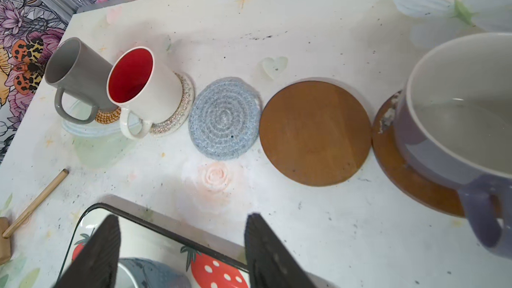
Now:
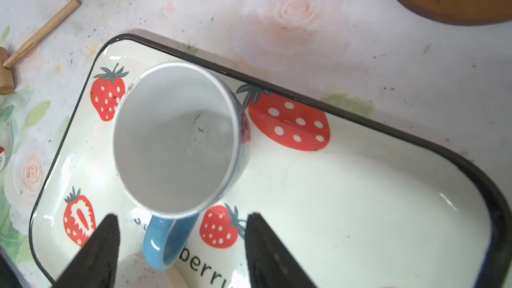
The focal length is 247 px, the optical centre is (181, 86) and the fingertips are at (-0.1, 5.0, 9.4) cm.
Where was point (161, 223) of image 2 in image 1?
out of view
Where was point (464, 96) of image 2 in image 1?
[329, 244]
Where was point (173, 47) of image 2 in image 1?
[133, 213]
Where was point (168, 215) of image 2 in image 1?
out of view
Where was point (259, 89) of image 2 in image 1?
[194, 250]
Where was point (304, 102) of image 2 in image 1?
[224, 260]
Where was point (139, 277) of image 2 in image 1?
out of view
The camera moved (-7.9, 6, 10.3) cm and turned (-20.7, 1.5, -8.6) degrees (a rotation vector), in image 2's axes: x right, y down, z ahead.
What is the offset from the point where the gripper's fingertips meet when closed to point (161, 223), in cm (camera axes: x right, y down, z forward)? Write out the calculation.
In image 1: out of view, so can't triangulate
Depth ≈ 15.1 cm
Right of the camera ≈ -1.2 cm
Down from the camera ≈ 7.8 cm
From the fingertips = (right, down, depth) - fingertips = (-1.2, 7.8, 15.1) - (-0.1, 5.0, 9.4) = (-1.1, 2.8, 5.7) cm
Between the fingers? no
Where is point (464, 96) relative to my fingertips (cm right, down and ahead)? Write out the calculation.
In image 1: (329, 244)
Lens distortion: small
Corrected for the turn = (329, 244) rotated by (20.7, -1.5, 8.6) degrees = (284, 153)
Parallax in x = 284 - 464 = -180 px
Pixels from centre = 284 - 181 = 103 px
Depth = (focal length · move right - pixels from centre · move ahead) / parallax = (247 · (-7.9) - 103 · 10.3) / (-180) = (-1951.3 - 1060.9) / (-180) = -3012.2 / (-180) = 16.7 cm
Right of the camera = (x - centre x) · depth / focal length = (464 - 181) · 16.7 / 247 = 19.1 cm
Down from the camera = (y - centre y) · depth / focal length = (96 - 86) · 16.7 / 247 = 0.7 cm
From the fingertips = (right, down, depth) - fingertips = (19.1, 0.7, 16.7) - (-0.1, 5.0, 9.4) = (19.2, -4.3, 7.3) cm
Between the fingers? no
